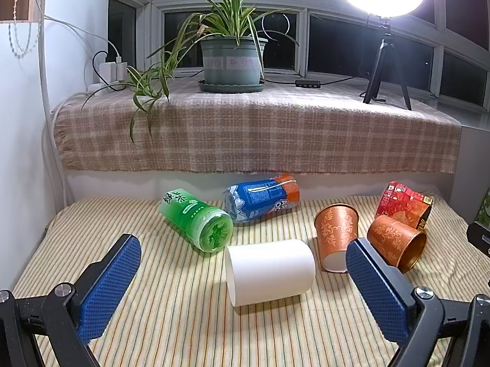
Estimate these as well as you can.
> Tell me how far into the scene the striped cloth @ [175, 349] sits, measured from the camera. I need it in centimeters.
approximately 21 centimeters
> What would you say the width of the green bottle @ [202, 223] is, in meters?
approximately 0.06 meters
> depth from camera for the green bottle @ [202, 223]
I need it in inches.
approximately 13 inches
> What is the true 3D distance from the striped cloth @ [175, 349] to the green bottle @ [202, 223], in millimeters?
approximately 171 millimeters
